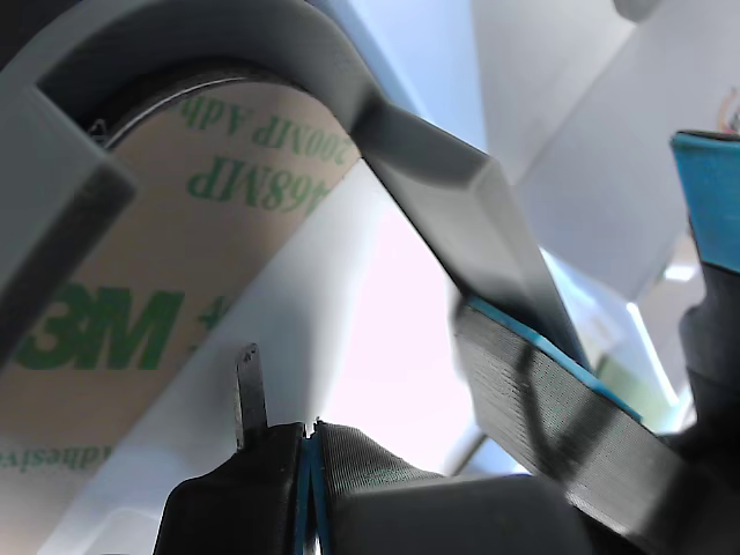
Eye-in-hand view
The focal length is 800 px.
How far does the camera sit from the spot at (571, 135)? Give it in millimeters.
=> 335
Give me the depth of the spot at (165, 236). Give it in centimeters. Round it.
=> 9
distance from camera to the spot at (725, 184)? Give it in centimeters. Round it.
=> 15
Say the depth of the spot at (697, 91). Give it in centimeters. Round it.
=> 32
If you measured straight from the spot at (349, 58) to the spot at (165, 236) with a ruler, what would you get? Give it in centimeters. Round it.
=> 4
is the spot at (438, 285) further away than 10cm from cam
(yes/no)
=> yes
